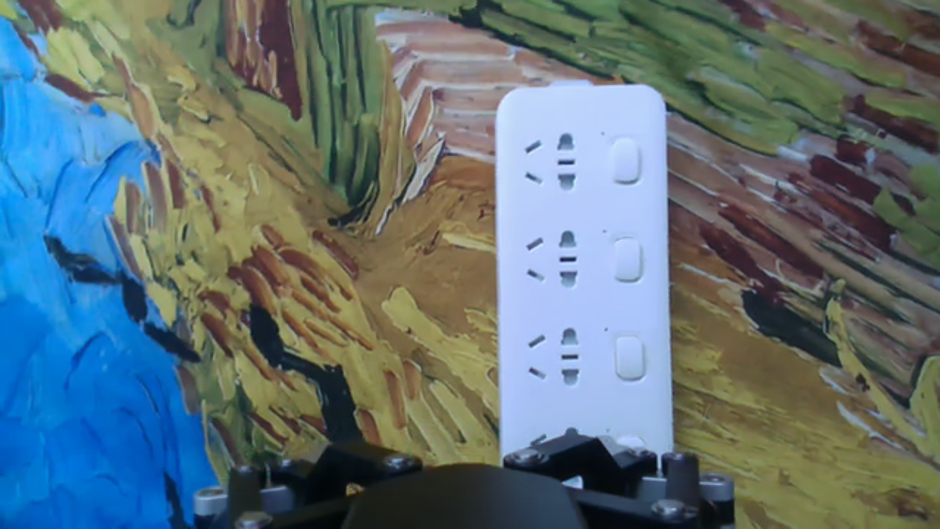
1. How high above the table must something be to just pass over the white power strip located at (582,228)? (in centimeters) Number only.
2.9
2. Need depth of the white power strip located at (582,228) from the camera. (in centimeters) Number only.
28.5
